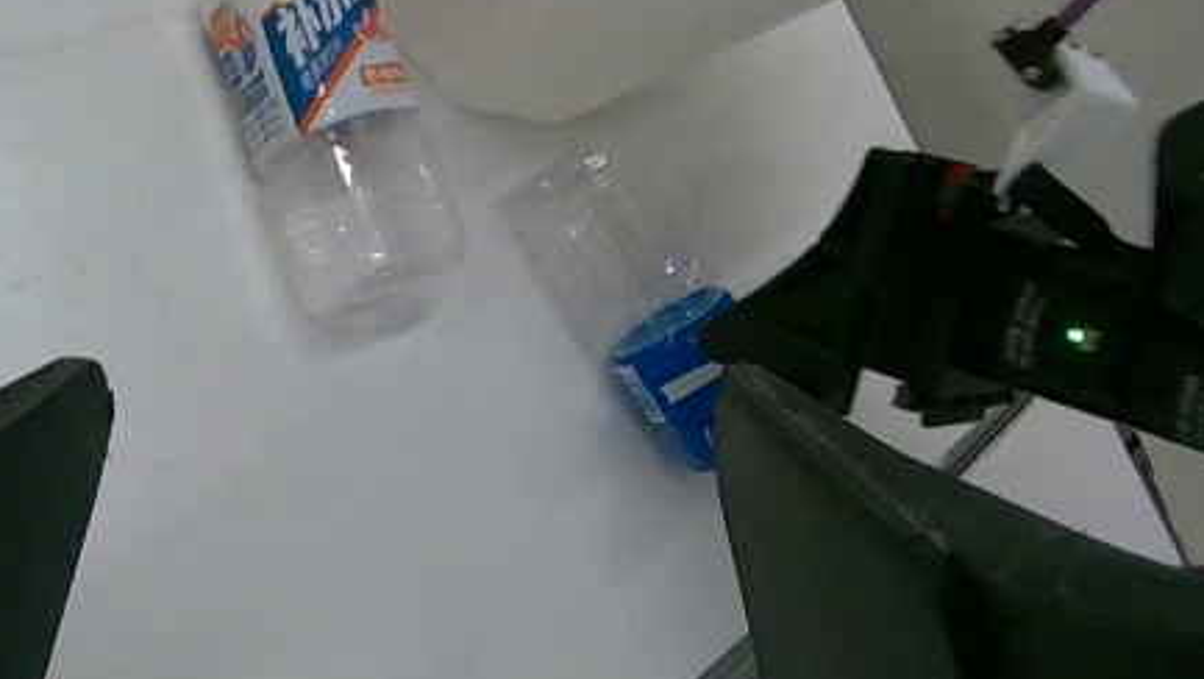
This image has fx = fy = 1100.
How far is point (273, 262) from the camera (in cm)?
46.8
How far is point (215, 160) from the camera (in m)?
0.466
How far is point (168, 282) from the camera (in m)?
0.442
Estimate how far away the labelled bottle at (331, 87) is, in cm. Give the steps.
True span ≈ 7.3 cm
Edge pixels: (236, 119), (402, 64)
Apparent span = √((402 - 236)² + (119 - 64)²) = 175 px
Distance from the camera = focal length · true span / apparent span = 1100 · 7.3 / 175 = 45.9 cm
